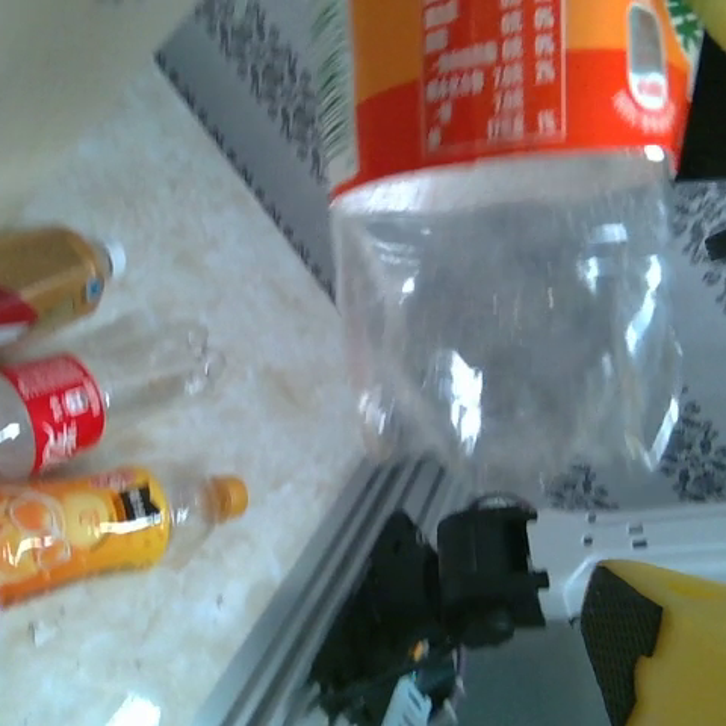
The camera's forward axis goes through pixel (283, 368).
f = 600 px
- Using a camera-centered coordinate system with x right, y down, z forward, where is the orange label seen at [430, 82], in millimetres?
= 20, -38, 79
- Could you estimate the x, y, z coordinates of the orange juice bottle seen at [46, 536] relative to the camera? I'd like them in millimetres, and the axes are x right, y down, z forward.
= -113, 80, 281
